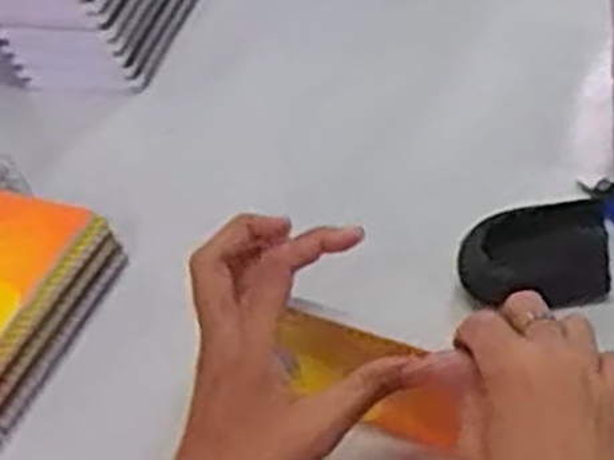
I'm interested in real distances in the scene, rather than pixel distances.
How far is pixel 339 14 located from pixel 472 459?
45.4 cm

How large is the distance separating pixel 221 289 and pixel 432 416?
0.412ft

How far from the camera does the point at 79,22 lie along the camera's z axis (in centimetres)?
72.8

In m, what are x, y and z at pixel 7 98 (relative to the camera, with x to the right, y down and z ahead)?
(-0.197, -0.089, 0.782)

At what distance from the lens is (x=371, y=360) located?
0.488 m

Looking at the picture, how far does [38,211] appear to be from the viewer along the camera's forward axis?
2.112 ft

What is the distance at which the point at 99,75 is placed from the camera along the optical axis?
0.762 metres

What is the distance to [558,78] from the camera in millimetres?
708

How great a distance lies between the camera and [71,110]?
0.766 metres

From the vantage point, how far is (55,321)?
61.0 centimetres

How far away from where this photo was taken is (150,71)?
76.9 centimetres

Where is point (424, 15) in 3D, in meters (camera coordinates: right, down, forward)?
(0.088, -0.158, 0.777)

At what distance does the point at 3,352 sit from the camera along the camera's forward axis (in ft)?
1.917

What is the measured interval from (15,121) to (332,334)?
358 mm

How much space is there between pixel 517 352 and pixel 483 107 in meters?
0.321

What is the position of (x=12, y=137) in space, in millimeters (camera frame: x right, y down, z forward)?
(-189, -61, 764)

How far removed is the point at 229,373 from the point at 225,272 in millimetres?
51
